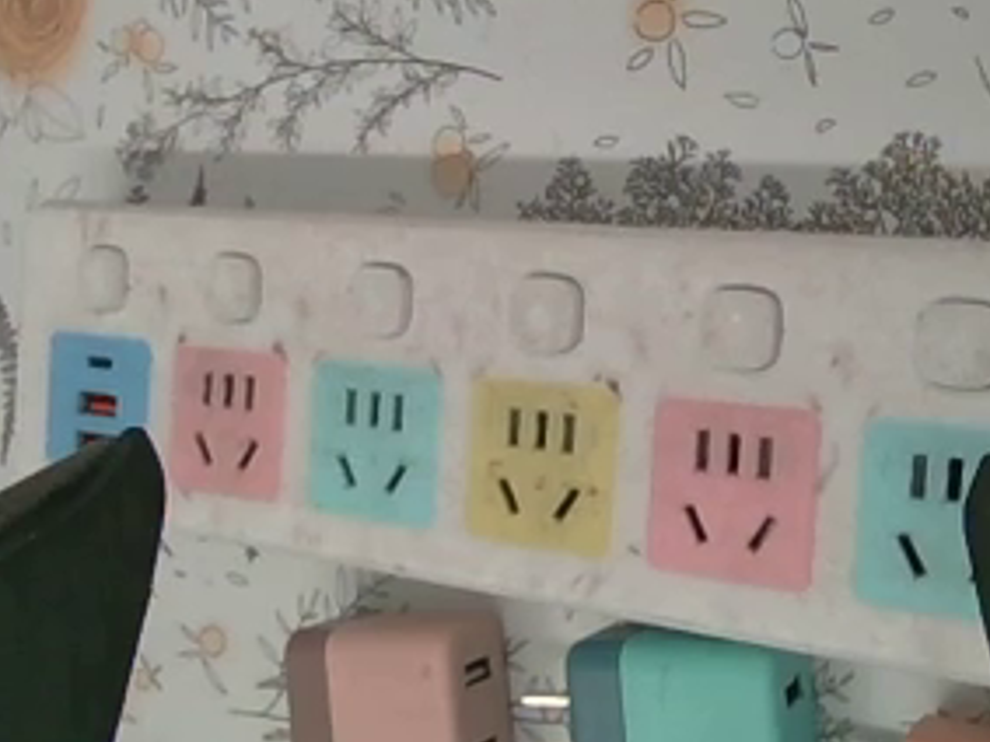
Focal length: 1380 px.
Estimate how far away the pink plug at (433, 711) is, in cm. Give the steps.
True size: about 4.9 cm
Endpoints: (293, 724), (509, 705)
Size in the image = sqrt((509 - 293)^2 + (724 - 705)^2) = 217 px
Distance = focal length * true size / size in the image = 1380 * 4.9 / 217 = 31.2 cm
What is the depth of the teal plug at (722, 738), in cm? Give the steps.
True size: about 4.9 cm
Endpoints: (575, 738), (820, 738)
Size in the image = 820 - 575 = 245 px
Distance = focal length * true size / size in the image = 1380 * 4.9 / 245 = 27.6 cm
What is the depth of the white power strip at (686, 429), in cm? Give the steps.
True size: about 7.6 cm
Endpoints: (678, 626), (695, 231)
Size in the image = sqrt((695 - 678)^2 + (626 - 231)^2) = 395 px
Distance = focal length * true size / size in the image = 1380 * 7.6 / 395 = 26.6 cm
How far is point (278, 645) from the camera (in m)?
0.351
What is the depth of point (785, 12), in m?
0.289
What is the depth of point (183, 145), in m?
0.367
